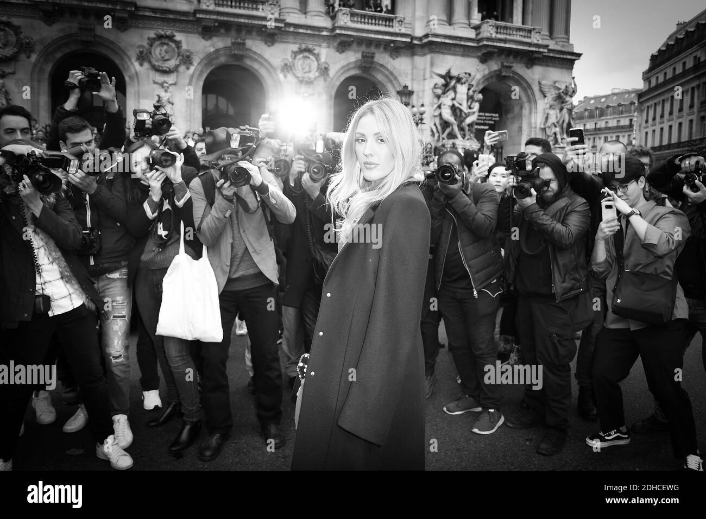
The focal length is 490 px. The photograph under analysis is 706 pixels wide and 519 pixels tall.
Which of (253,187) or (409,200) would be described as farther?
(253,187)

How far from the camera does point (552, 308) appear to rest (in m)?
4.04

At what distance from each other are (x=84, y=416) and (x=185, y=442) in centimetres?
114

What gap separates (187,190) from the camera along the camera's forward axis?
375 cm

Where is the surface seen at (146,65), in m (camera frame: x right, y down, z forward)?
(-8.43, -7.90, 19.95)

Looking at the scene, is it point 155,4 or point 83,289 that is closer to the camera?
point 83,289

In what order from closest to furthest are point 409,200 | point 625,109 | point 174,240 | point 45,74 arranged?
point 409,200, point 174,240, point 625,109, point 45,74

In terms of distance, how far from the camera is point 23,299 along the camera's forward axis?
10.4 feet

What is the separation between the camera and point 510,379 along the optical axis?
5102 millimetres

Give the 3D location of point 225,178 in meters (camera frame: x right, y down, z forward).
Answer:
(-0.94, -0.60, 3.62)

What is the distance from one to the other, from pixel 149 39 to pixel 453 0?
14.5m

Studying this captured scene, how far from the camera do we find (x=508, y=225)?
4.48 m

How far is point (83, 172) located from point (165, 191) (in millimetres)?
570

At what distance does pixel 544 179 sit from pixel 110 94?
371 cm

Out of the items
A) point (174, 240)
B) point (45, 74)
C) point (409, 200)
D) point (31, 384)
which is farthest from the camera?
point (45, 74)

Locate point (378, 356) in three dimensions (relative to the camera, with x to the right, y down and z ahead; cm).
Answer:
(9, 34, 171)

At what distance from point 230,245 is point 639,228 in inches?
117

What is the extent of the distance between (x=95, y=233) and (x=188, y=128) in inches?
717

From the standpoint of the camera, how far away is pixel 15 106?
4.09 meters

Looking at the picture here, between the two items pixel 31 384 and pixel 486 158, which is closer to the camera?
pixel 31 384

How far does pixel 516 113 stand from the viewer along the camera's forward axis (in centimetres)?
2675

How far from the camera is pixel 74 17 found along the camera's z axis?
62.7 ft

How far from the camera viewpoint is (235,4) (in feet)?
69.0
